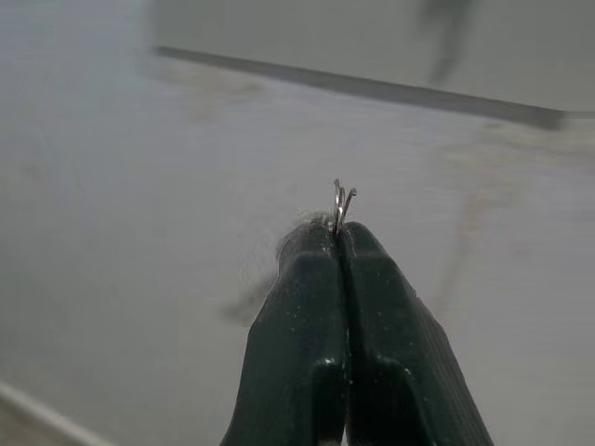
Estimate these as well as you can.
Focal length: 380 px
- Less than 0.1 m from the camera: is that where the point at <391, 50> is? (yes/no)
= no
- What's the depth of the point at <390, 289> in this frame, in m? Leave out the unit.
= 0.069
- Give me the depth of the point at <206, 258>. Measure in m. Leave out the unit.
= 0.383
